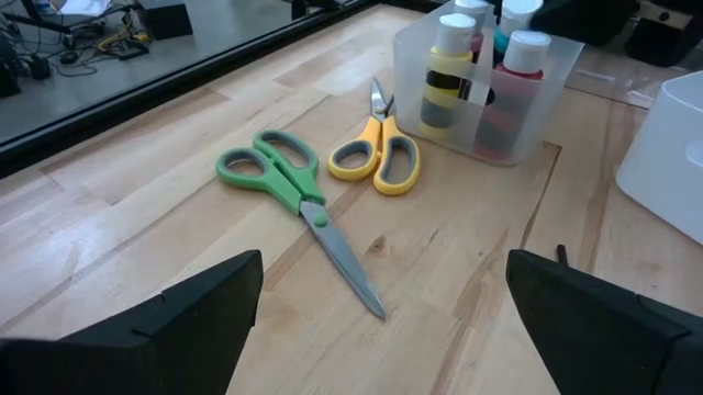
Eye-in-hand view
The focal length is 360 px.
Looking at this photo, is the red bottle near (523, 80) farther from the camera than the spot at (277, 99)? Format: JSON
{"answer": false}
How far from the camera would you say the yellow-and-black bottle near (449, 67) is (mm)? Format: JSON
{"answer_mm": 279}
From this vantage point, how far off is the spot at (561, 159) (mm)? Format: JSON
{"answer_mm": 323}
